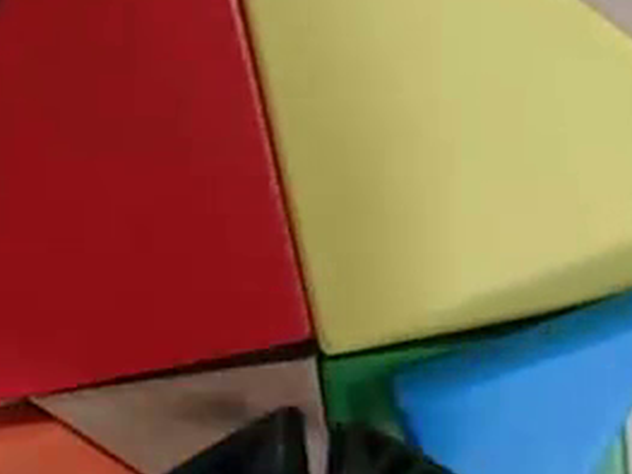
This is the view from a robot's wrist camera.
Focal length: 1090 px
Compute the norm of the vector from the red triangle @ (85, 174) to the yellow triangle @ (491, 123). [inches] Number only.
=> 1.9
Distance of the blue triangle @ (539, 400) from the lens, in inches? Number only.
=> 5.0
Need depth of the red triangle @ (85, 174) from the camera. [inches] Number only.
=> 5.1
